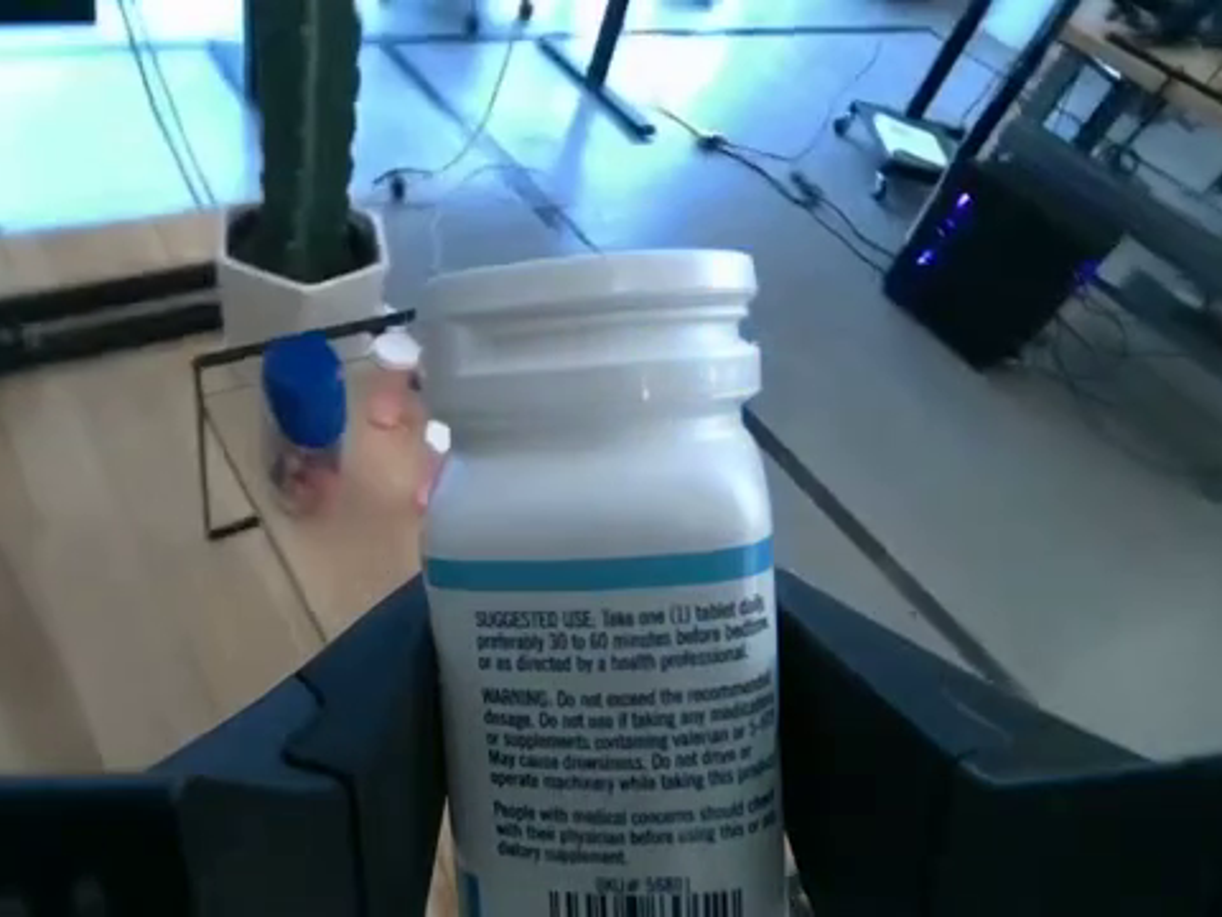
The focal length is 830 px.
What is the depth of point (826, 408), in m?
2.315
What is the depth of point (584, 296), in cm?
7.9
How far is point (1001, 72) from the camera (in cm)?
351.9
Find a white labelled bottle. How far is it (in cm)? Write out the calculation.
Location: (599, 559)
Opposite edges: (428, 595), (774, 580)
Size in the image = √((774 - 428)² + (595 - 580)²) = 346 px
Actual size ≈ 3.5 cm
Depth = focal length × actual size / size in the image = 830 × 3.5 / 346 = 8.4 cm
